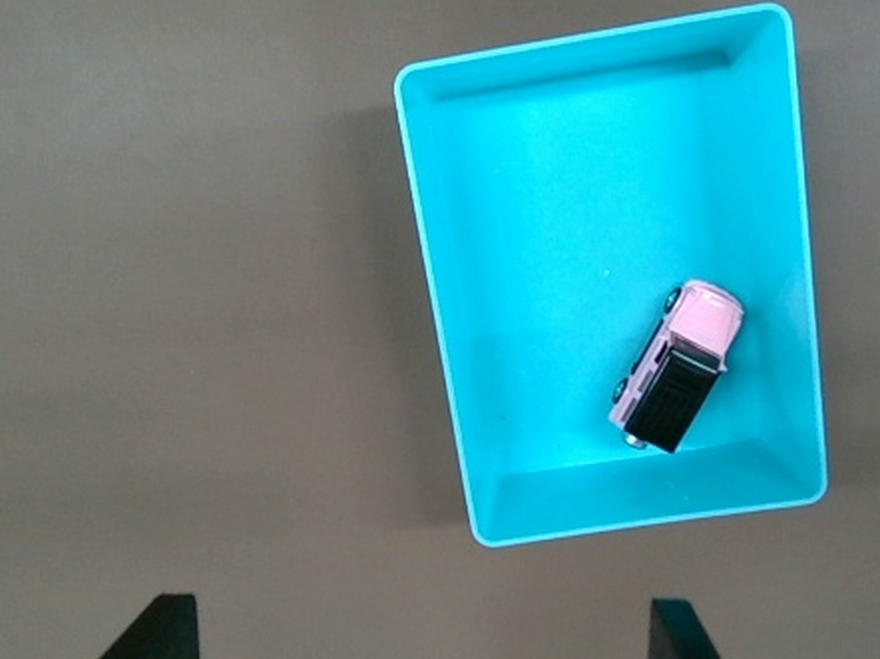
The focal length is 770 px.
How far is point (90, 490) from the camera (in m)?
0.634
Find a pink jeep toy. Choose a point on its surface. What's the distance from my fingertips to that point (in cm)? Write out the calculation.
Where the fingertips would meet: pixel (431, 616), depth ≈ 16.4 cm
Pink jeep toy: pixel (661, 393), depth ≈ 55.6 cm
Ahead = object depth - fingertip depth = 55.6 - 16.4 = 39.2 cm
Right of the fingertips ≈ 14.0 cm
Down from the fingertips ≈ -1.8 cm
Total distance = √(ahead² + right² + down²) = √(39.2² + 14.0² + (-1.8)²) = 41.7 cm
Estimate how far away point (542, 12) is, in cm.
55.2
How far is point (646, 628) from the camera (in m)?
0.644
